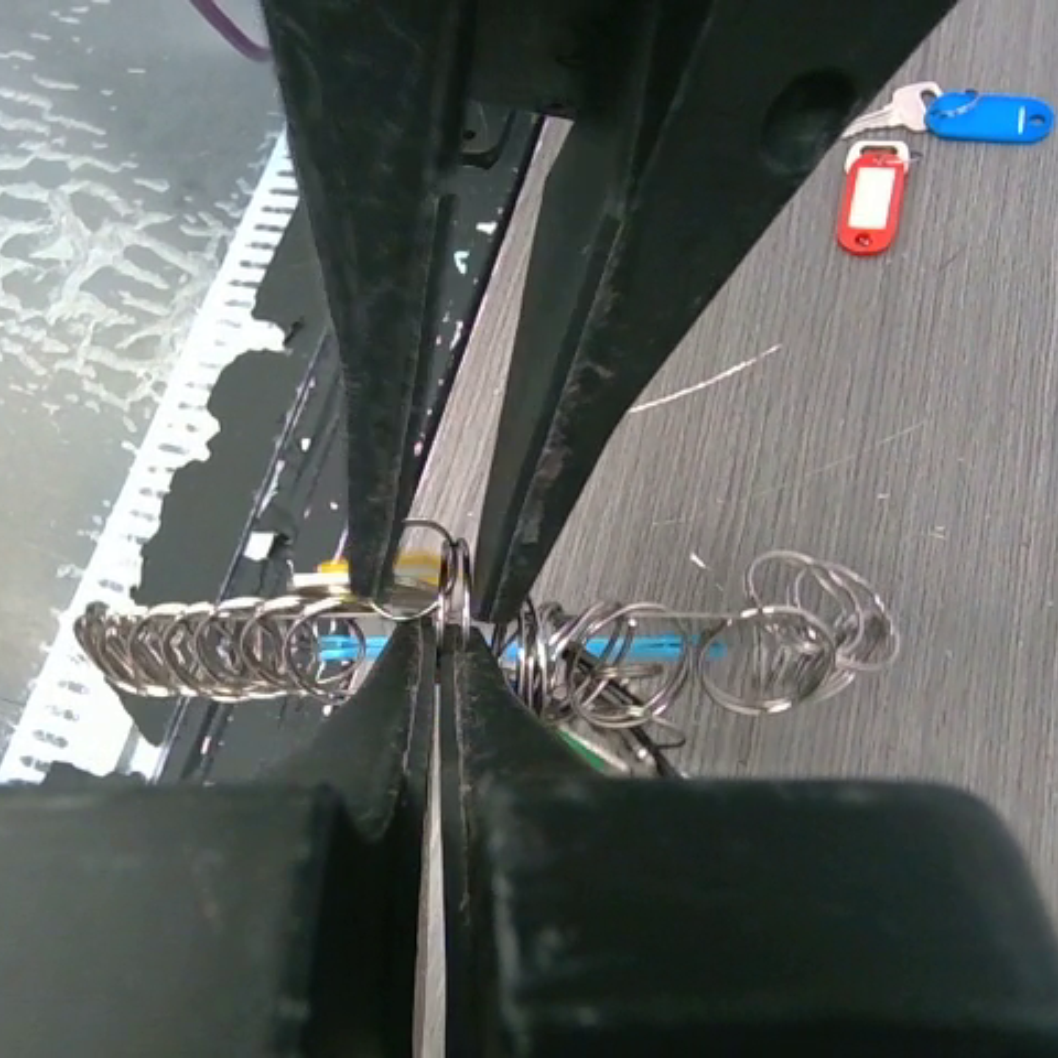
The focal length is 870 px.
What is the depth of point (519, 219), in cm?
39.4
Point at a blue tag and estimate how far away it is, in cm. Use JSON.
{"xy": [959, 115], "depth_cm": 36.5}
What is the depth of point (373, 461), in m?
0.114
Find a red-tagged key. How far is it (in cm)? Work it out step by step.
Pixel: (876, 164)
Endpoints: (844, 193), (901, 201)
Size in pixels = sqrt((901 - 844)^2 + (201 - 193)^2) = 58 px
Actual size: about 2.3 cm
Depth = focal length * actual size / size in pixels = 870 * 2.3 / 58 = 34.5 cm
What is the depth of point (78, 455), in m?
0.394
